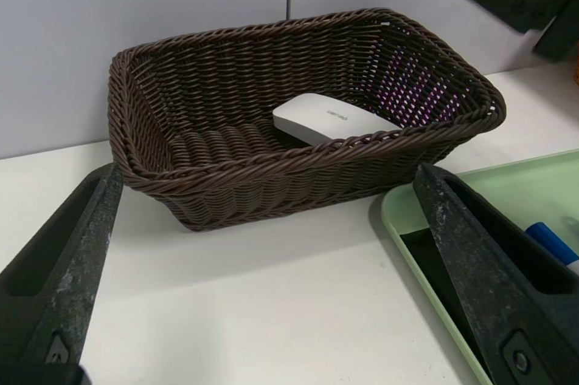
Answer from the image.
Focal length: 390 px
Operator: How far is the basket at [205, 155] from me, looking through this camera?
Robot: Approx. 40.6 cm.
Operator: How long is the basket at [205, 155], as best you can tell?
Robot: Approx. 29.5 cm.
